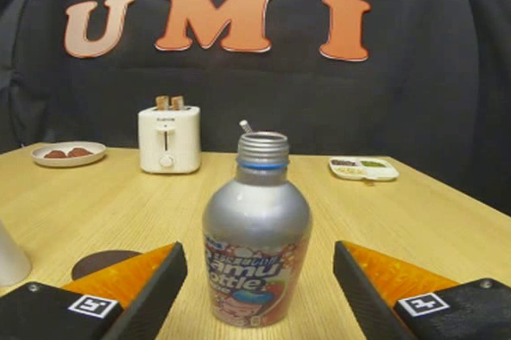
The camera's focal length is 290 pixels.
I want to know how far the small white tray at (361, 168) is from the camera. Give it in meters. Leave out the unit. 0.682
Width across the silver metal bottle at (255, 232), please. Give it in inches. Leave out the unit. 2.8
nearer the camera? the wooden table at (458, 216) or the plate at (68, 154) wooden table
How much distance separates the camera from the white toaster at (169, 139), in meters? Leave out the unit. 0.628
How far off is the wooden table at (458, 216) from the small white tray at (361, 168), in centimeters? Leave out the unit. 30.8
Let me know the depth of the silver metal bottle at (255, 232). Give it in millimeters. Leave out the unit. 164
